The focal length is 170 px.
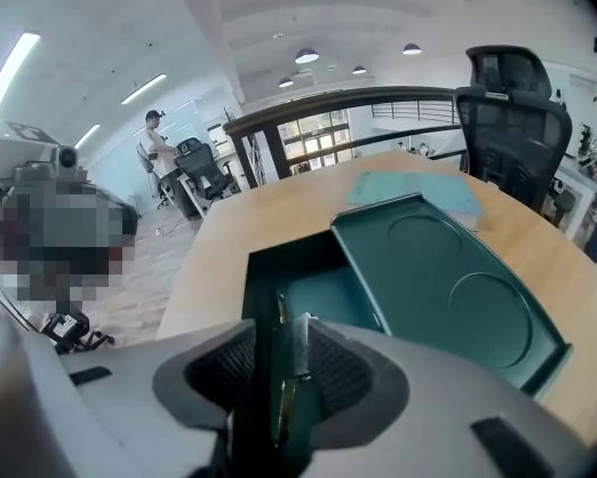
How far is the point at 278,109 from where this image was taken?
0.588m

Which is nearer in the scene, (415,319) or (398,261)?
(415,319)

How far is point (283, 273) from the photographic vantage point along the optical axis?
9.96 inches

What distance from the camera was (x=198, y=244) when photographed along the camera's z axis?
1.334 ft

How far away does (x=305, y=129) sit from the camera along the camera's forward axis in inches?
222.89

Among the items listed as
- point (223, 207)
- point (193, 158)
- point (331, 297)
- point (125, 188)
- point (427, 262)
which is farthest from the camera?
point (125, 188)

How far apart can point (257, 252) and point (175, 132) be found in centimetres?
541.0

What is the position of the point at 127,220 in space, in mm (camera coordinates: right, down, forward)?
(-101, -11, 75)

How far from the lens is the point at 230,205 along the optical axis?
0.556m

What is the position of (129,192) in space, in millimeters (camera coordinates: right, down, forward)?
(-5130, -1436, 3783)

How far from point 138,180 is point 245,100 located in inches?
166.35

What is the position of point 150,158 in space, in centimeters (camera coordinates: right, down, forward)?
(-198.0, -110.5, 172.1)

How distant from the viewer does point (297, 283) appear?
0.801 feet

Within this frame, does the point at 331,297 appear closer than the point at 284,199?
Yes

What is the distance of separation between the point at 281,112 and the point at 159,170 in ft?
7.603

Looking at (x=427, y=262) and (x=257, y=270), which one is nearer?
(x=427, y=262)

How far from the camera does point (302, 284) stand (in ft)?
0.792

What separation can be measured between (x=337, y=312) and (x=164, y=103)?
572.6 cm

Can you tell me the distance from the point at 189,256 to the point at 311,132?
6778 millimetres

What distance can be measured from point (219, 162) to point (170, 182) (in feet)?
2.716

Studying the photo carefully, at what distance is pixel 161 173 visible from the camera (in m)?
1.898

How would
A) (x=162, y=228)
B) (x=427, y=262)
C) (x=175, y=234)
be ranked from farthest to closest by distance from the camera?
1. (x=162, y=228)
2. (x=175, y=234)
3. (x=427, y=262)

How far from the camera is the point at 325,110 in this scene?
2.037ft
